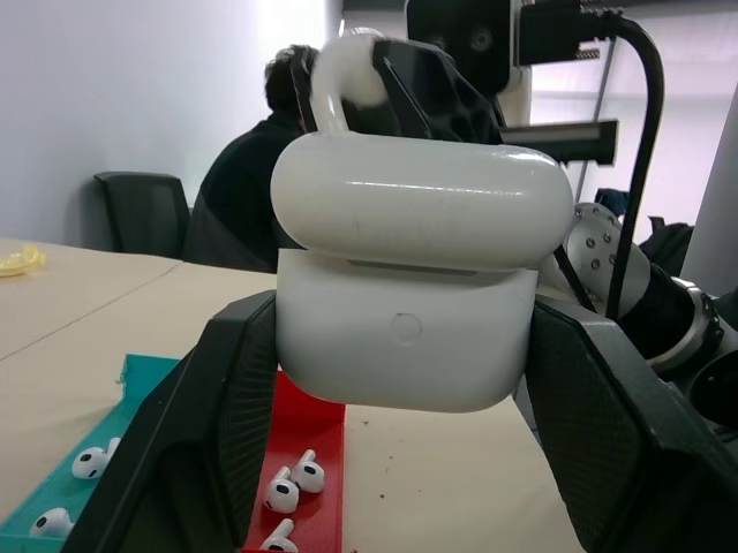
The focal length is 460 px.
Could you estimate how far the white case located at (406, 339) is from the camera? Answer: 86mm
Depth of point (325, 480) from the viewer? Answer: 271mm
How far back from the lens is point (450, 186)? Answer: 76mm
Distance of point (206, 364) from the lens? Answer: 68mm
